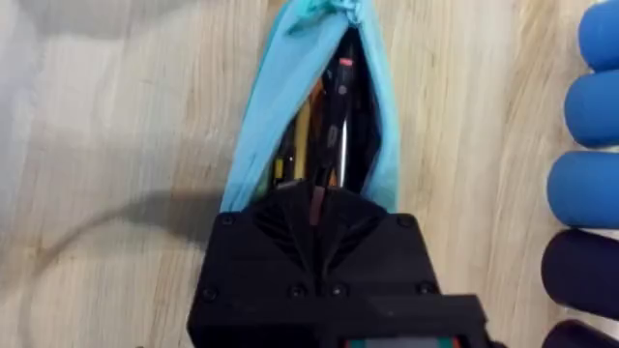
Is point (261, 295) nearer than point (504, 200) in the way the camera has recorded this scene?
Yes

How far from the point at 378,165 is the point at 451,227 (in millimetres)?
157

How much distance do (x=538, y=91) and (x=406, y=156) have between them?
6.00 inches

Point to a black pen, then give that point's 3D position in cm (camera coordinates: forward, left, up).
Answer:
[340,106], at (19.2, -1.5, 3.4)

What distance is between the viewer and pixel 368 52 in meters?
0.20

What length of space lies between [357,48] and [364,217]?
98 millimetres

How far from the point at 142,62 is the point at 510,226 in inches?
13.17

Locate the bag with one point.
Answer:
[261,106]

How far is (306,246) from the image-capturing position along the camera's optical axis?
14.6cm

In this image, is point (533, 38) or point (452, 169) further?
point (533, 38)

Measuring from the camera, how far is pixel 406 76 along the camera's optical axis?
0.30m

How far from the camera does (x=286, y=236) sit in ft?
0.50

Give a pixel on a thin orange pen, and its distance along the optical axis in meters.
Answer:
[314,198], 0.180 meters

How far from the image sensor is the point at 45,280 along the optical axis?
0.755ft

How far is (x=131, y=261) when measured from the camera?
24.3 centimetres

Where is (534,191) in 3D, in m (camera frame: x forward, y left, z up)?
(0.332, -0.207, -0.022)

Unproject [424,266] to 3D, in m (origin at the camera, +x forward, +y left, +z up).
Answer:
(0.139, -0.043, -0.038)

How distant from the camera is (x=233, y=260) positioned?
13.7cm

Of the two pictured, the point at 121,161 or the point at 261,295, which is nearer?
the point at 261,295

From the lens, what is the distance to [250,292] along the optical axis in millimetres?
124
